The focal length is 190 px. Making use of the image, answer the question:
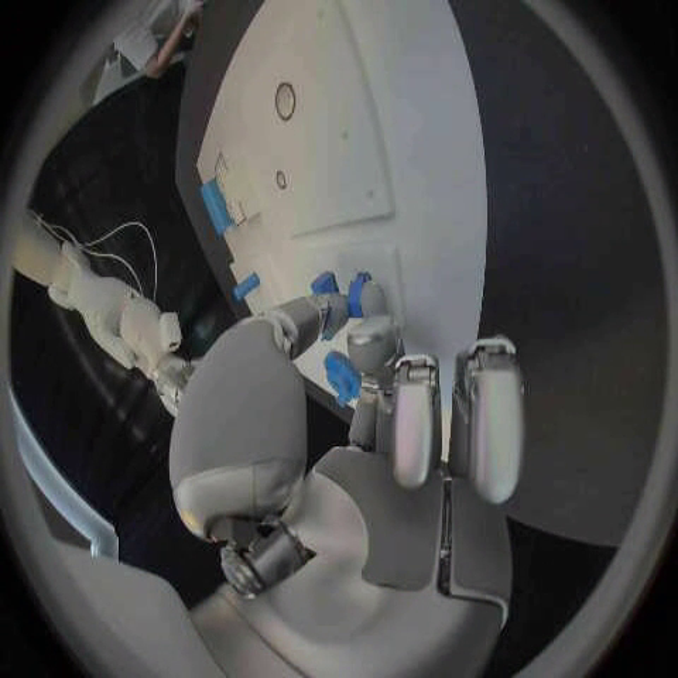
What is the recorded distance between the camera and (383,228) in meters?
0.111

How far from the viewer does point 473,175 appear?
6.4 cm

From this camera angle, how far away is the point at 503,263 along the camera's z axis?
0.246 feet

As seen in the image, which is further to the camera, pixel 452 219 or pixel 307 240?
pixel 307 240

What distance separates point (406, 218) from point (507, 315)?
2.97 inches

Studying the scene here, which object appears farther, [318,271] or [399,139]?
[318,271]

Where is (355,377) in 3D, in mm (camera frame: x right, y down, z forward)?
(16, 38, 226)

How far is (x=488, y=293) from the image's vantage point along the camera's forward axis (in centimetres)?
8.8

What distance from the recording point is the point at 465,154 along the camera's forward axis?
6.1 cm

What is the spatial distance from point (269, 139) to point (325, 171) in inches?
2.62

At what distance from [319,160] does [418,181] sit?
6.4 centimetres

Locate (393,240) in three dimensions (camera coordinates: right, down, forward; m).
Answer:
(0.033, -0.049, 0.112)

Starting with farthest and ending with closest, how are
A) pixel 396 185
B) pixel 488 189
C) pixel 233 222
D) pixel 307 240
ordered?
pixel 233 222, pixel 307 240, pixel 396 185, pixel 488 189

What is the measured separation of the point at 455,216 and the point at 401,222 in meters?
0.032

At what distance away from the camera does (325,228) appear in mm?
139

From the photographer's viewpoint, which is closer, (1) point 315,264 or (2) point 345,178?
(2) point 345,178

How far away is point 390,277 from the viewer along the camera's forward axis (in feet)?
0.400

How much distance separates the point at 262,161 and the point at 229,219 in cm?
11.4

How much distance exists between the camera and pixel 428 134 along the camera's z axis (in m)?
0.066

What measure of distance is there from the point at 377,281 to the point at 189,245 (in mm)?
620

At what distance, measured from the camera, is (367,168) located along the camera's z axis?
90mm

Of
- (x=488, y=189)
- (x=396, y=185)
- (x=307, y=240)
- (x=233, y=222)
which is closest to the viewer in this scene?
(x=488, y=189)

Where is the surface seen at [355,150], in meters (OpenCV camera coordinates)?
(0.008, -0.085, 0.088)
